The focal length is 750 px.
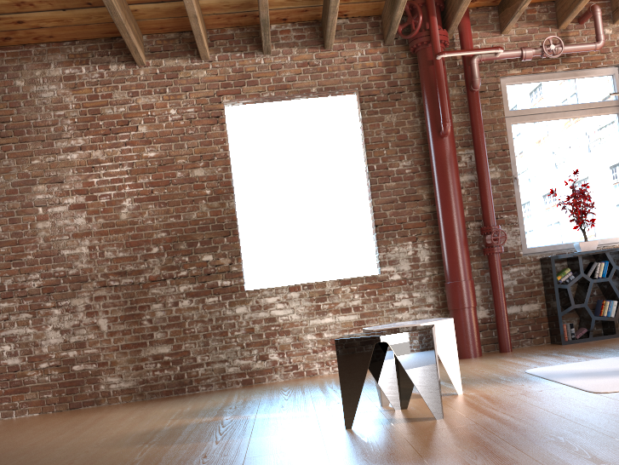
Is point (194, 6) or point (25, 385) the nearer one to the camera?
point (194, 6)

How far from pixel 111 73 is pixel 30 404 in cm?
312

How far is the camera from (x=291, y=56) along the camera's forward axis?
24.0ft

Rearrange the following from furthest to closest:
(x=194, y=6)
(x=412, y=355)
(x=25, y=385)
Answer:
1. (x=25, y=385)
2. (x=194, y=6)
3. (x=412, y=355)

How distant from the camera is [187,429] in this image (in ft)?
15.7

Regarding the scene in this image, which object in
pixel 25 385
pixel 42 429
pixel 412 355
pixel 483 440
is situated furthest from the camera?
pixel 25 385

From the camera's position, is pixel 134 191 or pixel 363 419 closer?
pixel 363 419

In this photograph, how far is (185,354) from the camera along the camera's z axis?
7014 mm

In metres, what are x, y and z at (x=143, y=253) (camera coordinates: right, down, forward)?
(-1.52, 0.20, 7.09)

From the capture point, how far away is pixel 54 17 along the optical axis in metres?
6.74

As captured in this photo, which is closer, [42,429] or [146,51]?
[42,429]

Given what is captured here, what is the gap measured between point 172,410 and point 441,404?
2.71 m

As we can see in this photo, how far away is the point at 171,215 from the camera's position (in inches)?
281

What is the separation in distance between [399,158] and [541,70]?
1697 millimetres

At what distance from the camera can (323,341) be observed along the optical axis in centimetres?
706

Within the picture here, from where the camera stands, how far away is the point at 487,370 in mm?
5686

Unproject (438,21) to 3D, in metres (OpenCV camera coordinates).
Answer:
(1.21, -1.98, 7.09)

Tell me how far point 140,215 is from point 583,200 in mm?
4161

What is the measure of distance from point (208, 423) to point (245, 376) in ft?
6.88

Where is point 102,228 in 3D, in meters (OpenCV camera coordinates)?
(-1.89, -0.03, 7.11)

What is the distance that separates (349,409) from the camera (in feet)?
13.1

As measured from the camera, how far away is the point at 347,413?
4.00 m

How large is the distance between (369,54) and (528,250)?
2.47 meters
